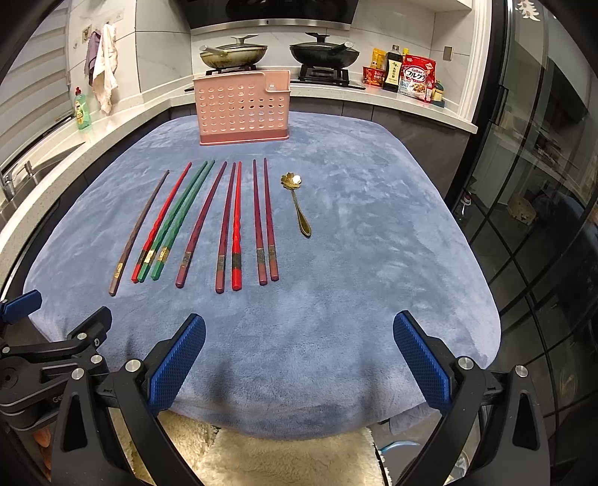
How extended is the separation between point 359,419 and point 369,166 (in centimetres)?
37.3

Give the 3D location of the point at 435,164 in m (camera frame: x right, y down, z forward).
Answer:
(0.629, -0.406, 0.898)

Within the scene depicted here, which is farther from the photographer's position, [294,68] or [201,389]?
[294,68]

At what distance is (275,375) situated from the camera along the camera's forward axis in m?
0.153

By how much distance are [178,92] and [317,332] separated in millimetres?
1050

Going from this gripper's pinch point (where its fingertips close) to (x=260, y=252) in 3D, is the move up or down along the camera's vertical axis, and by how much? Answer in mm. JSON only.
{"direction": "up", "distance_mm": 35}

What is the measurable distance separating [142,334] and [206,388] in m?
0.076

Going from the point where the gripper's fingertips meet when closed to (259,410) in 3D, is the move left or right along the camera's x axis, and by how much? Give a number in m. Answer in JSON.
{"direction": "left", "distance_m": 0.030}

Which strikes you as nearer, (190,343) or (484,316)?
(190,343)

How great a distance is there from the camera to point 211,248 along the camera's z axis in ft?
0.753

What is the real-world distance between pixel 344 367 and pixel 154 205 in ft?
0.996

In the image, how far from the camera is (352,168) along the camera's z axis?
363 millimetres

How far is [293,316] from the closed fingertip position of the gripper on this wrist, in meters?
0.061

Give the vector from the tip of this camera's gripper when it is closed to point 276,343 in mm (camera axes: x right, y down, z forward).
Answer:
(-20, 35, 41)

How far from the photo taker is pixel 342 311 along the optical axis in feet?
0.632

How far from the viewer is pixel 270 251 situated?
227 millimetres

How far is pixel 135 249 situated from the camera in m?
0.220

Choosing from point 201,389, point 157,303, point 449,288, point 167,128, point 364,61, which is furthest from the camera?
point 364,61

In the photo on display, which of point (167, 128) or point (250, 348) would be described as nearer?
point (250, 348)

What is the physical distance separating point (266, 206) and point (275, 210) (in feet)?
0.042

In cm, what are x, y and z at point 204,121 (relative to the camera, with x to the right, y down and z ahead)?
(-18.7, -25.2, 37.2)

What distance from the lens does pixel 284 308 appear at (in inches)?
7.56

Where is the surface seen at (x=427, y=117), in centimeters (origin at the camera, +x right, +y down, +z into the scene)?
(51.3, -54.3, 71.9)

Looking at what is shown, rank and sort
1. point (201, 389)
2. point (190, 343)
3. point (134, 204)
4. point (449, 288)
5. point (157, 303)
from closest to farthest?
point (190, 343) → point (201, 389) → point (157, 303) → point (449, 288) → point (134, 204)

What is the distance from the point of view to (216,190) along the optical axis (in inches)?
11.74

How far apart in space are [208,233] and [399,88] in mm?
1175

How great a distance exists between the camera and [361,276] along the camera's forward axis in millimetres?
220
